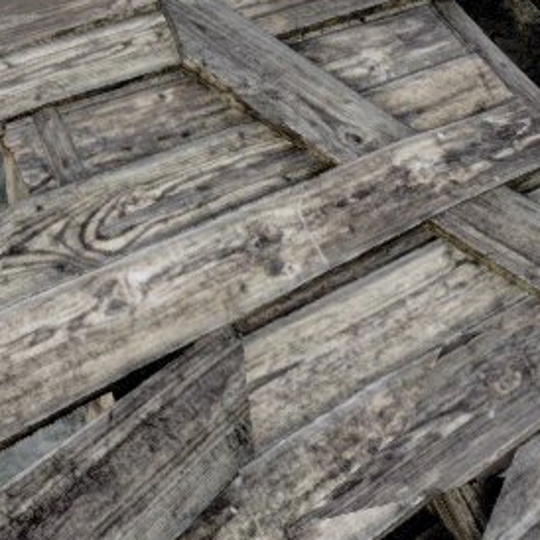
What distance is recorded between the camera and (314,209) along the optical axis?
3023mm

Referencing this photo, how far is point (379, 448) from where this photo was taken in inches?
104

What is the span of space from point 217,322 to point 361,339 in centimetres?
62

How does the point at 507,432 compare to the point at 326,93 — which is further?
the point at 326,93

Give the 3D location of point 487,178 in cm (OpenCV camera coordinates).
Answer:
(112, -47, 308)

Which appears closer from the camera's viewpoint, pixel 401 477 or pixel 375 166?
pixel 401 477

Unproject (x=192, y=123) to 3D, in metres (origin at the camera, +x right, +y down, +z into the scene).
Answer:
(-0.39, -0.79, 3.41)

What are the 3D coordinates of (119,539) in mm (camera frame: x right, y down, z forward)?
(-444, 833, 2337)

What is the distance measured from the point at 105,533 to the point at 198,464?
1.18ft

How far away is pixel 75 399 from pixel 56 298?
42cm

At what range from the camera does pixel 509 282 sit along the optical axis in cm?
295

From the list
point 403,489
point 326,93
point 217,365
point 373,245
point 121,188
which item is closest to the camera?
point 403,489

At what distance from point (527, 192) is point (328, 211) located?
3.67 ft

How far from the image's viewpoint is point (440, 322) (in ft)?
9.42

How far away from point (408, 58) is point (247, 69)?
1004mm

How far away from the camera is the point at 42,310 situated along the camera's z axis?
2856 mm

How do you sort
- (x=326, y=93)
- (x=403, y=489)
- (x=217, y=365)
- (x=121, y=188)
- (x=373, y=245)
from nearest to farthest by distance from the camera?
(x=403, y=489) < (x=217, y=365) < (x=373, y=245) < (x=121, y=188) < (x=326, y=93)

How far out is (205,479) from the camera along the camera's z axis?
2531 millimetres

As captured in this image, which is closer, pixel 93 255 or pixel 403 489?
pixel 403 489

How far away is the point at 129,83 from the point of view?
3522 millimetres

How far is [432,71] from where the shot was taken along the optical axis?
11.8ft

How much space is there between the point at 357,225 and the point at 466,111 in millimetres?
1104

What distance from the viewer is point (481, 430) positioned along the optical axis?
2.66 metres
